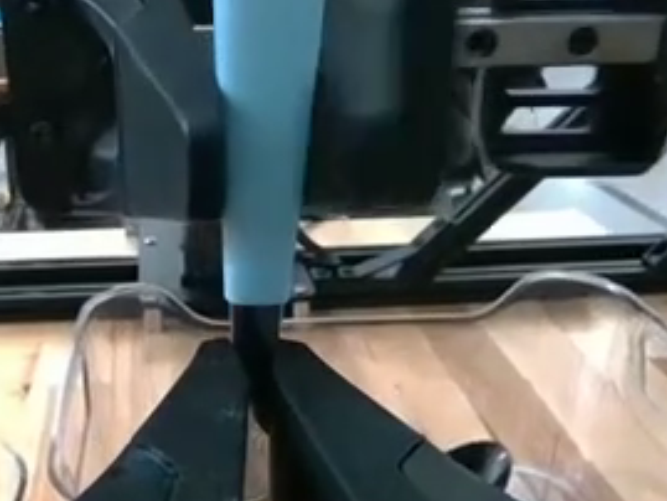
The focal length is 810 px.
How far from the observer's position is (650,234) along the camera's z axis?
70.8 cm

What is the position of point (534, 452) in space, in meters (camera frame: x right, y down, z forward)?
(0.106, 0.110, 0.466)

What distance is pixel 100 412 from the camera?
0.470 m

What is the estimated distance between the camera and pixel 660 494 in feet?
1.448

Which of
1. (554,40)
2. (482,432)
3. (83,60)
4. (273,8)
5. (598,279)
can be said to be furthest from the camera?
(598,279)

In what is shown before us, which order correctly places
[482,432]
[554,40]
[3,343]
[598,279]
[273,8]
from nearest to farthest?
[273,8] < [554,40] < [482,432] < [3,343] < [598,279]

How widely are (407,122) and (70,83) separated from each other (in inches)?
2.41

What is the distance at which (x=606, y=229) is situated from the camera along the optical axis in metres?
0.738

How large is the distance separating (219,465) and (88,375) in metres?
0.467

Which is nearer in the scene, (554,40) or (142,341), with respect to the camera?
(554,40)

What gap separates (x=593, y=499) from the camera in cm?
43.2

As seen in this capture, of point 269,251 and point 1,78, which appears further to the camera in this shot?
point 1,78

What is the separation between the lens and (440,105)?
149 millimetres

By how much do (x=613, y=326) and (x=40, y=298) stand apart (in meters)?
0.415

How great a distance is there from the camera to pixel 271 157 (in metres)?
0.090

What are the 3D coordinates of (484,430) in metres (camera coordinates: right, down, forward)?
(0.083, 0.102, 0.483)

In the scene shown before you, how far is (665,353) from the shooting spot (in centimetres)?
58.5

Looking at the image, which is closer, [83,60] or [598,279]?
[83,60]

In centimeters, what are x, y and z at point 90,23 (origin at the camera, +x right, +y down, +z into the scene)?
(-4.3, -4.0, 13.6)

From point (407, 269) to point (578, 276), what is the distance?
13.2cm

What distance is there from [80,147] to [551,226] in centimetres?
64.9

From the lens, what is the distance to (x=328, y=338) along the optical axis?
57.2 cm

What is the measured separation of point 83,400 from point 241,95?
43.7 centimetres
